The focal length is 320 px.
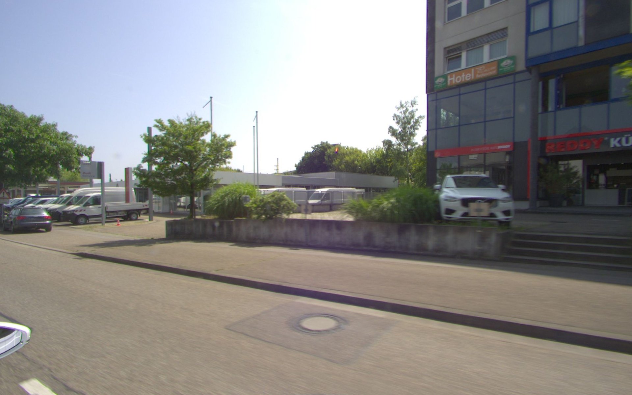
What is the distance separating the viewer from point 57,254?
1026cm

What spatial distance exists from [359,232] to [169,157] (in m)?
8.85

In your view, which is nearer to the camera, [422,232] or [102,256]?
[422,232]

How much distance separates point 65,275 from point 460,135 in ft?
66.5

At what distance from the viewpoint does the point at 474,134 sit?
19542mm

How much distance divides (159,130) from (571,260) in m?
15.3

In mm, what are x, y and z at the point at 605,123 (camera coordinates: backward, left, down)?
(-15326, -13733, -3652)

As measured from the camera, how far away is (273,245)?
11008 mm

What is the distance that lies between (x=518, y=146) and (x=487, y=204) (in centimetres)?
1276

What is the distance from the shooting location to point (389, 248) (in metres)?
9.11

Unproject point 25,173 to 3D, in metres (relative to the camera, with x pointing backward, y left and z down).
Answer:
(-21.43, 19.26, -1.91)

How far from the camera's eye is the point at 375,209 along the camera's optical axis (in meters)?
9.64

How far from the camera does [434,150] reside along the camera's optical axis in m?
21.4

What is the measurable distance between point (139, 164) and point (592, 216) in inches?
764

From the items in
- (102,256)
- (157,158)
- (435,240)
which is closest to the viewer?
(435,240)

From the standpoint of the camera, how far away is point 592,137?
15585 mm

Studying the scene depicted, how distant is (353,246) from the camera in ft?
31.8

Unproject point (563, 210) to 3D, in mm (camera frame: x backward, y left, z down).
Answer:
(-16134, -12309, 325)

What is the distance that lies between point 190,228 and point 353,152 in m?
67.3

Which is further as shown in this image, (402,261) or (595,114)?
(595,114)

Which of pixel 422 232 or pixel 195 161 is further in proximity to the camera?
pixel 195 161

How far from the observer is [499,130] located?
60.8ft

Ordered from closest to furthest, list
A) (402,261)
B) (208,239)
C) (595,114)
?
(402,261), (208,239), (595,114)
